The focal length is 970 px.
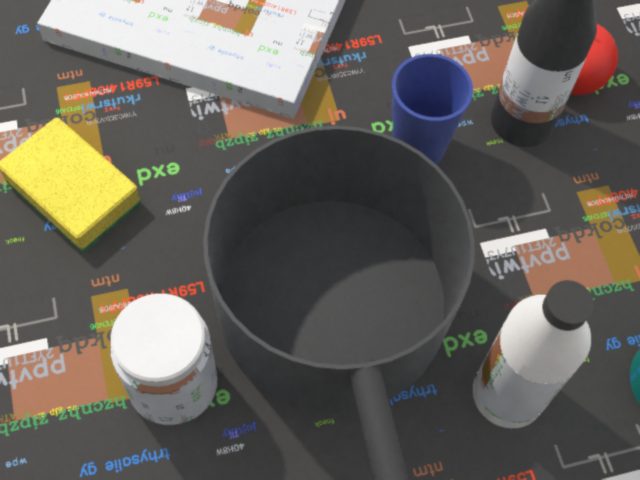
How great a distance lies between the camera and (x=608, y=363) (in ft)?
2.62

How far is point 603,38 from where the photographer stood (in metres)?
0.87

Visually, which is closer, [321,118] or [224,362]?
[224,362]

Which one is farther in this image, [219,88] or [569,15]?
[219,88]

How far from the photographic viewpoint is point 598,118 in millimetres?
909

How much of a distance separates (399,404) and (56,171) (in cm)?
35.0

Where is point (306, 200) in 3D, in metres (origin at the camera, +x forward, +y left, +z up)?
(0.848, 0.012, 0.035)

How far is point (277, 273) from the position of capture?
32.36 inches

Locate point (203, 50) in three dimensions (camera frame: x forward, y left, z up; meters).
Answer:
(0.896, 0.108, 0.175)

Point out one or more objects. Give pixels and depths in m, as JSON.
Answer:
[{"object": "sponge", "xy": [70, 184], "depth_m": 0.824}, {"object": "bottle", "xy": [534, 355], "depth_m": 0.649}]

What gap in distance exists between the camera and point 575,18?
29.40 inches

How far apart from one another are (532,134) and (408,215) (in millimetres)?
145

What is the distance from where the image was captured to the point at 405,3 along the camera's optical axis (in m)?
0.96

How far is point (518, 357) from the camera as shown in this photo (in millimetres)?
659

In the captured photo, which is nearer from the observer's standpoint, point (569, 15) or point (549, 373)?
point (549, 373)

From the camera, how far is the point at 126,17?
910 millimetres

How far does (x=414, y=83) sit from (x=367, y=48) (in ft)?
0.37

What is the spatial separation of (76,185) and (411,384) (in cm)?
32.7
